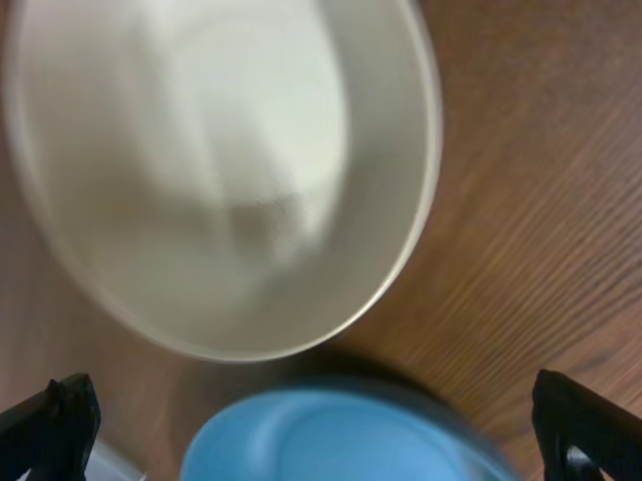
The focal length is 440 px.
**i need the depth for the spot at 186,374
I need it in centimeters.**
28.6 cm

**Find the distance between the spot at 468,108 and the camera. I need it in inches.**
7.3 in

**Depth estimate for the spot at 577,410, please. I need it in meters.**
0.078 m

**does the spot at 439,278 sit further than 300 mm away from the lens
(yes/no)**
no

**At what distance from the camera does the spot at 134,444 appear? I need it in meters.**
0.326 m

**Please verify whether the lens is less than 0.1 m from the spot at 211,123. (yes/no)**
no

